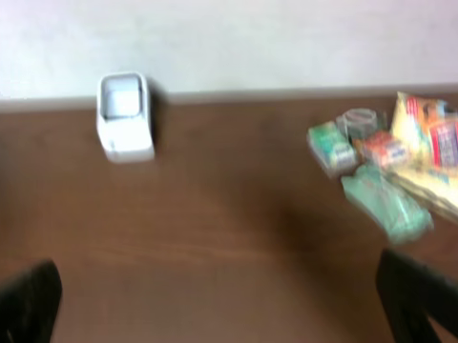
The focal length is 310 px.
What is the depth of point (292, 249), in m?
0.449
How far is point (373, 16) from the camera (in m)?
0.502
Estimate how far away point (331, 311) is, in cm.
39.9
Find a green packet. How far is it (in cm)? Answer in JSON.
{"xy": [398, 213], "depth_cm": 42.8}
